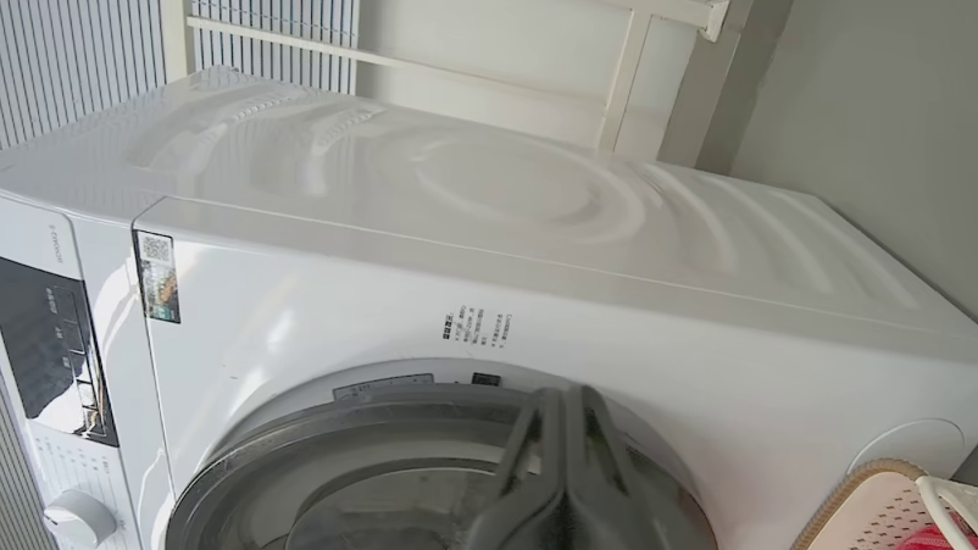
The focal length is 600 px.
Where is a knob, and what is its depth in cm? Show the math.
Position in the image: (77, 522)
Opposite edges: (57, 496), (102, 542)
Size in the image = √((102 − 57)² + (542 − 496)²) = 64 px
Actual size ≈ 5.4 cm
Distance = focal length × actual size ÷ size in the image = 600 × 5.4 ÷ 64 = 50.6 cm
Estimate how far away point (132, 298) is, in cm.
40.9
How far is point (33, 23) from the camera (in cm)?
100.4
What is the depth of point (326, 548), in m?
0.507
